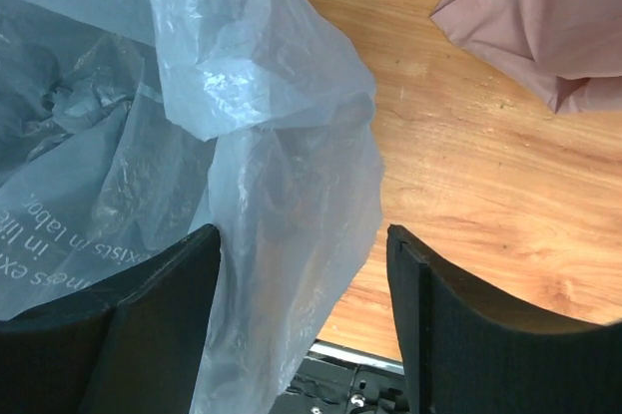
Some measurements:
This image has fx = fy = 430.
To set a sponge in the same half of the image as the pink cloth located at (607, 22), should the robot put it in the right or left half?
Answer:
Right.
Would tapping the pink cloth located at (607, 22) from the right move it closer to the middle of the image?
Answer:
Yes.
